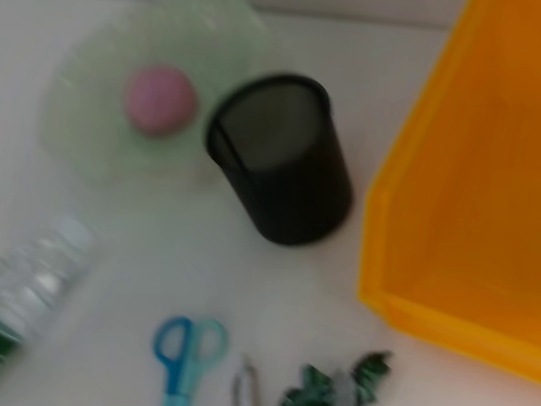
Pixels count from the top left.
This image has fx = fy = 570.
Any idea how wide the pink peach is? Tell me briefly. Best guess: 6.3 centimetres.
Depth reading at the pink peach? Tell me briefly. About 49.3 centimetres from the camera.
